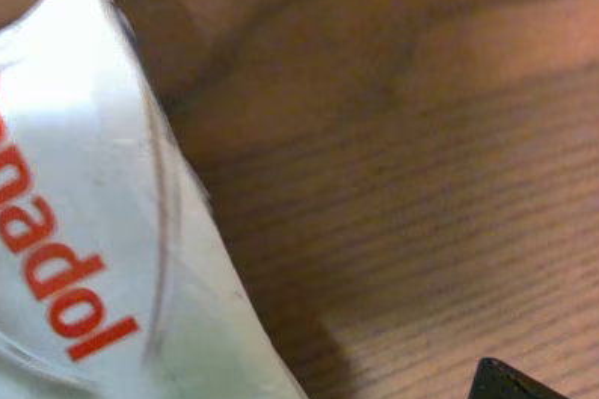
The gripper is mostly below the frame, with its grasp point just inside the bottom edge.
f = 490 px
Prompt: side-to-side offset of the white box at x=67, y=248 from fingertips
Response: Approximately 25 mm left.

Prompt: Measure how far the white box at x=67, y=248 sits above or below the gripper's centerline in the wrist view.
Response: Looks like 34 mm up.

